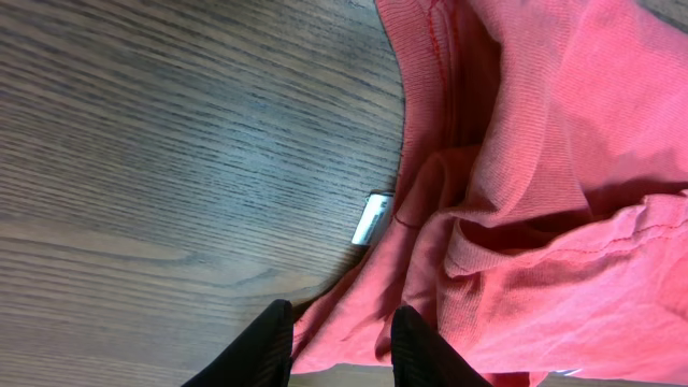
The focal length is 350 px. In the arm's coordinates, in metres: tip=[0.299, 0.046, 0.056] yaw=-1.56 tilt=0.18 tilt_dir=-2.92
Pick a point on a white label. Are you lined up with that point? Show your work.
White label: at (373, 221)
Going straight down, the gripper lands at: (337, 181)
Error right in the picture ≈ 0.017 m
Error up in the picture ≈ -0.023 m
Picture right, in the arm's axes = (cos(yaw), sin(yaw)) = (cos(-1.56), sin(-1.56)) = (0.011, -1.000)
Picture up, in the arm's axes = (-sin(yaw), cos(yaw)) = (1.000, 0.011)
Move = error right × picture right + error up × picture up = 0.017 × (0.011, -1.000) + (-0.023) × (1.000, 0.011) = (-0.023, -0.017) m
Target = tip + move = (0.299, 0.046) + (-0.023, -0.017) = (0.276, 0.029) m
Distance to move = √((-0.023)² + (-0.017)²) = 0.029 m
Lined up (within 0.02 m)? 0.029 ≥ 0.02, so no
